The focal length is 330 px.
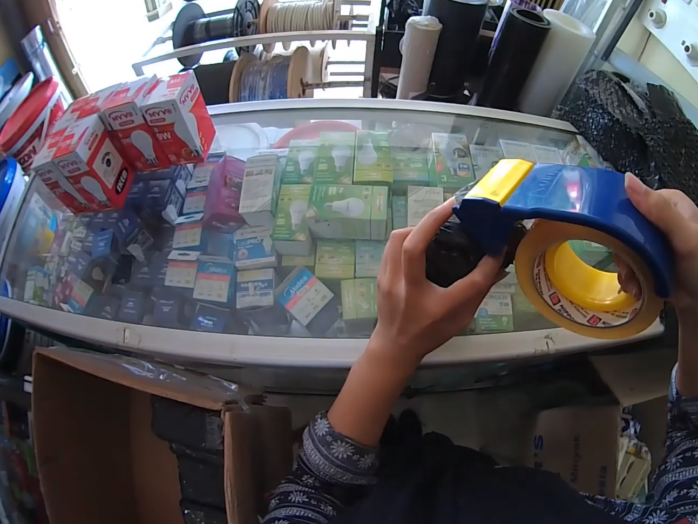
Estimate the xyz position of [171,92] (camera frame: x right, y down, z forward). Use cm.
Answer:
(-23.5, -20.3, 33.8)

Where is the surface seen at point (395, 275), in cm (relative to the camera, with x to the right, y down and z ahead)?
(3.5, 1.0, 24.6)

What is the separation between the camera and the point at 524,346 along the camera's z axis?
31.2 centimetres

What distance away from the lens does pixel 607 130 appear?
40.9 cm

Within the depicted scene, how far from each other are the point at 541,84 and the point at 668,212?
1323 millimetres

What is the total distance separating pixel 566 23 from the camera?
2.740ft

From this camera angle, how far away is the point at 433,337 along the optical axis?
257mm

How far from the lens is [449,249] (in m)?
0.219

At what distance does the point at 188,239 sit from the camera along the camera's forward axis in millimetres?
531

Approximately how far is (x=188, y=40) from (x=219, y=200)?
106.8 centimetres

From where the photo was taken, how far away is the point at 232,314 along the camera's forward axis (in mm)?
497

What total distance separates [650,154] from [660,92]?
0.138 meters

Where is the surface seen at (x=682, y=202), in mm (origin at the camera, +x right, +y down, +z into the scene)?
(197, -36, 122)

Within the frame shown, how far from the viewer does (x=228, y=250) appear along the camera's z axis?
57.6cm

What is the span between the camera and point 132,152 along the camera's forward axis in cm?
40.3

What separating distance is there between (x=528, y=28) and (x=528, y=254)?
1143mm
